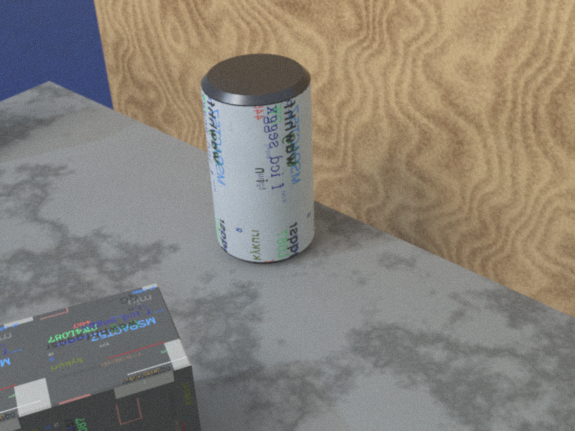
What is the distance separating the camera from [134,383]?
36.0 cm

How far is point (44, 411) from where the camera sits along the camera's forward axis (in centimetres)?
35.0

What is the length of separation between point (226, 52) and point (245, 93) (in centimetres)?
24.3

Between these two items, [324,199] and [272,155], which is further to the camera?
[324,199]

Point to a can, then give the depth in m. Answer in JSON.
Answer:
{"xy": [260, 156], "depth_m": 0.490}

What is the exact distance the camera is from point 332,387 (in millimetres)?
450

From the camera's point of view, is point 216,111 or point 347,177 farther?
point 347,177

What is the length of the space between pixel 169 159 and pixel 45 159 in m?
0.10

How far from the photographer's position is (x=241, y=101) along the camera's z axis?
472 millimetres

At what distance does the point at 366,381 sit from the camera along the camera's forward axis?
17.84 inches

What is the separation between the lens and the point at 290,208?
1.698 ft

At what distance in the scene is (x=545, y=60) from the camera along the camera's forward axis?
50.7cm

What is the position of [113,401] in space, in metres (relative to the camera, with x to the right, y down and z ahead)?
(-0.076, 0.081, 0.361)

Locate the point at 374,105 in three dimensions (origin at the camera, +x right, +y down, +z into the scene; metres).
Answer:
(0.065, -0.082, 0.619)

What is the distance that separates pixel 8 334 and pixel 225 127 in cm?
17.2

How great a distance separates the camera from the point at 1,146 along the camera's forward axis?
0.68 metres

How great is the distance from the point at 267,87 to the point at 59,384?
0.21 meters

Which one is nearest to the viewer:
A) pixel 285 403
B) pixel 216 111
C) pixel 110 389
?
pixel 110 389
